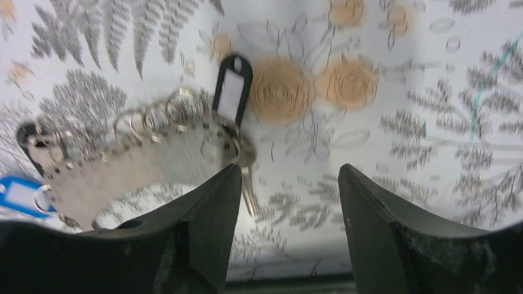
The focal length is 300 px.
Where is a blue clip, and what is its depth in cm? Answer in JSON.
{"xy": [20, 191], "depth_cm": 21.7}
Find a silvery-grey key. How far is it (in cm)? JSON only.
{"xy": [247, 159], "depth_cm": 18.3}
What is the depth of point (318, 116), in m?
0.170
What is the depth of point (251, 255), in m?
0.197
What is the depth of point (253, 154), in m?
0.182
